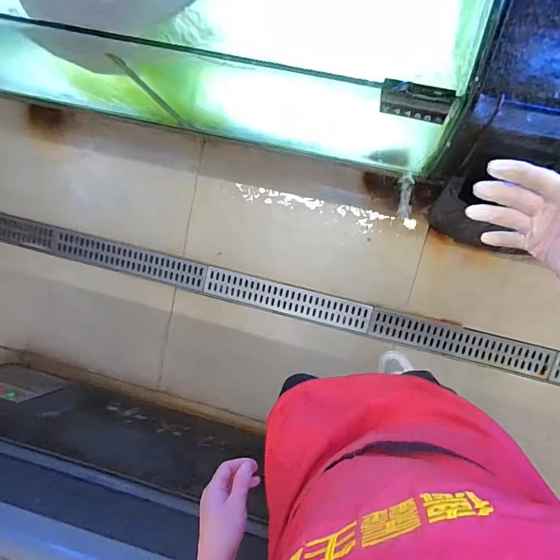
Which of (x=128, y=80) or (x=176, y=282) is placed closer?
(x=128, y=80)

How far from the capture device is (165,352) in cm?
145.2

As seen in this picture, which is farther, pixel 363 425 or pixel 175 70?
pixel 175 70

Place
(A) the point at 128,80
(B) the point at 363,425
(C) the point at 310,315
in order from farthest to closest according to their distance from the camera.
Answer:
(C) the point at 310,315
(A) the point at 128,80
(B) the point at 363,425

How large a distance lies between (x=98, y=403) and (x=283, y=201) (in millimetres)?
898

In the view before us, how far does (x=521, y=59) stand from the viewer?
0.774m

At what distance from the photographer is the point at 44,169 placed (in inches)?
64.36

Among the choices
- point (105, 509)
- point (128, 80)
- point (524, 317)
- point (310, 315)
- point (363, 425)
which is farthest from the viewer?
point (310, 315)

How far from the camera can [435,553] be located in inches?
8.19

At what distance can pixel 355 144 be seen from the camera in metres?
1.141

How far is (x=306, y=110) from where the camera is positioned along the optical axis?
3.707 feet

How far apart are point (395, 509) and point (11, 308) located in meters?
1.872

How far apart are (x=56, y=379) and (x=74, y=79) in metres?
0.982

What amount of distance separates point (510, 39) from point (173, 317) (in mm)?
1203

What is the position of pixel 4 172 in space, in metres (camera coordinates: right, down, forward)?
(-1.006, -0.377, 1.638)

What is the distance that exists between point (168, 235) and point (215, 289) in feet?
0.841

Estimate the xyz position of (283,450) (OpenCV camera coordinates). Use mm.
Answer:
(6, 280, 619)

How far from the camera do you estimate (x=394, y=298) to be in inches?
52.09

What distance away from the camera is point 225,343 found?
151.7 centimetres

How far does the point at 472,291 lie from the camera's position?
3.986 feet

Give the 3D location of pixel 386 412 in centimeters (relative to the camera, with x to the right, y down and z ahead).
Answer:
(17.1, 21.4, 60.2)

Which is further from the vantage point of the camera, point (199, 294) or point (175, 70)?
point (199, 294)

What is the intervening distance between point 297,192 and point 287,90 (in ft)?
1.270
